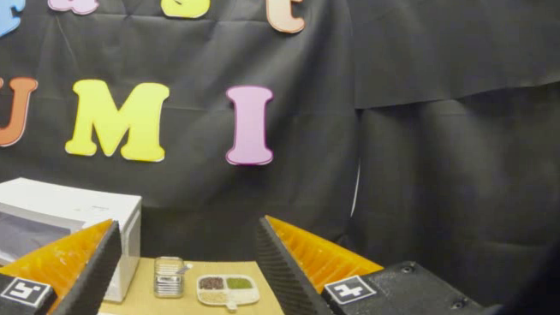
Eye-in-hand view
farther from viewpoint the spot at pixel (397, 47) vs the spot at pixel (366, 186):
The spot at pixel (366, 186).
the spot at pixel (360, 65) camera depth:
111 centimetres.
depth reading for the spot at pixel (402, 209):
91 centimetres.
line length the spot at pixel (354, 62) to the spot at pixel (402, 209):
70 centimetres.
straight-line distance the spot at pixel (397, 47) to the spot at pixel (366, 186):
60 centimetres.
